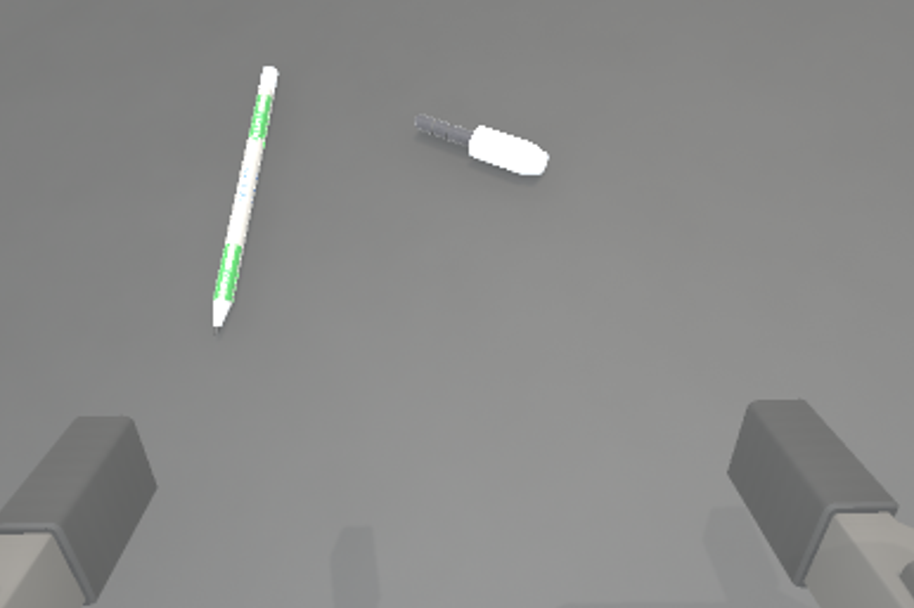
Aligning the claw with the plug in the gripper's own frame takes 2.1 cm to the right and 1.1 cm up.
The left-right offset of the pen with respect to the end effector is 8.0 cm to the left.
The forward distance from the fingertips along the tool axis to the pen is 16.7 cm.
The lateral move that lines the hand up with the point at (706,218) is 9.9 cm to the right.
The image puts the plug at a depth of 23.6 cm.
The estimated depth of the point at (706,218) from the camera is 21.7 cm.
